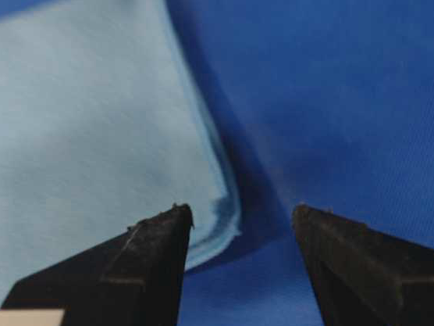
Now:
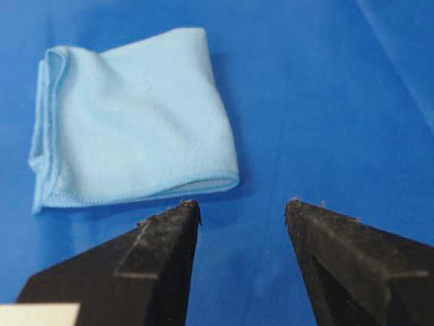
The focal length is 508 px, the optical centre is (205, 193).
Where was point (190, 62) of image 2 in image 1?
out of view
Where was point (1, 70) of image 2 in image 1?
out of view
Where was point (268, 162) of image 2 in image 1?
hidden
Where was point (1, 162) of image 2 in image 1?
out of view
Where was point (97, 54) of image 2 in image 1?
out of view
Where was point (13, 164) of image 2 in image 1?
out of view
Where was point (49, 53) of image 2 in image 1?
out of view
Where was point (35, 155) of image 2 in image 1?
out of view
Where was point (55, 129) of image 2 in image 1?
out of view
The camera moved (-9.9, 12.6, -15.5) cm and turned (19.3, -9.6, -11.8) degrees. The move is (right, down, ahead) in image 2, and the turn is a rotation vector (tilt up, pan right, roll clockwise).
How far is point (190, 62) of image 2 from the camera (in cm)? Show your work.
Match in image 1: out of view, so can't triangulate
Depth ≈ 39.8 cm
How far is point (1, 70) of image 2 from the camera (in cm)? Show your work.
Match in image 1: out of view, so can't triangulate
Depth ≈ 43.4 cm
